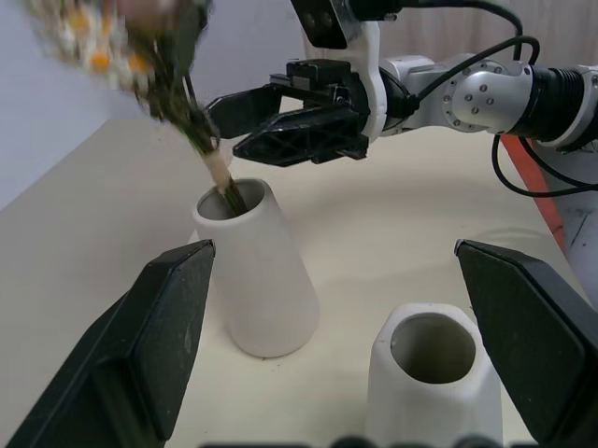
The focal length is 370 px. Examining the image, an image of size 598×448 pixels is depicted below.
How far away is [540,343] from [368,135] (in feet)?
0.68

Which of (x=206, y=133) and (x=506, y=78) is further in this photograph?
(x=506, y=78)

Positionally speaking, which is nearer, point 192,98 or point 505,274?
point 505,274

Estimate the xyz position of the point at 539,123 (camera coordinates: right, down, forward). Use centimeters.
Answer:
(18.4, -7.9, 27.7)

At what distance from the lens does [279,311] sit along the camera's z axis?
0.27 m

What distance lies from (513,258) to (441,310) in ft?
0.25

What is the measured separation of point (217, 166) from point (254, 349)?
158 millimetres

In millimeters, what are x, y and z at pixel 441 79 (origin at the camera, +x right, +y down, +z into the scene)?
(108, -111, 276)

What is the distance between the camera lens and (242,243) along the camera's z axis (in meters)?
0.23

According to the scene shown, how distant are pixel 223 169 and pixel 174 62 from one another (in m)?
0.07

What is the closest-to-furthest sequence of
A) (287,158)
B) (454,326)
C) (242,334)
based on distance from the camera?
(454,326), (287,158), (242,334)

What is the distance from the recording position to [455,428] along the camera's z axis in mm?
132

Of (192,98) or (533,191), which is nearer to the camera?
(192,98)

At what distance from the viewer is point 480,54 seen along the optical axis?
27.1cm

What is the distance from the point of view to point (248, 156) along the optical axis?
0.645ft

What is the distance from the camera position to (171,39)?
0.16m

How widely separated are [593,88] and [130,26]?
30.4 cm

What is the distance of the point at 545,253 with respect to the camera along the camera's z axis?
33.0 centimetres

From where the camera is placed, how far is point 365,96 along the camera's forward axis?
24.1 centimetres

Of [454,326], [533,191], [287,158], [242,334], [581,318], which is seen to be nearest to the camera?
[581,318]

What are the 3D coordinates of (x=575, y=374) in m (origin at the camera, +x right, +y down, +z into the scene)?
(0.046, 0.025, 0.060)

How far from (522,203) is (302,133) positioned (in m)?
0.30

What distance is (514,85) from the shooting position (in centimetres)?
26.6
